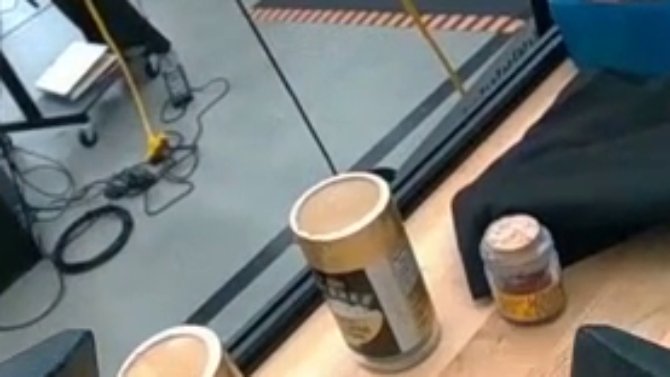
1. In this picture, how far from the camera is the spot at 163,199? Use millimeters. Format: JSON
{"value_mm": 2538}
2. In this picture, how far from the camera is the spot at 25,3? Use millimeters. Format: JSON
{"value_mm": 3783}
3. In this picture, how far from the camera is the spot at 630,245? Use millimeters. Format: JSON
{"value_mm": 502}
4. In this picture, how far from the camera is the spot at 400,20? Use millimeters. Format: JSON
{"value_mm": 3002}
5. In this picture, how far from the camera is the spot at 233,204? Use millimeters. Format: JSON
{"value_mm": 2381}
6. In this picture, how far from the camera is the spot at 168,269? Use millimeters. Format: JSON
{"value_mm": 2218}
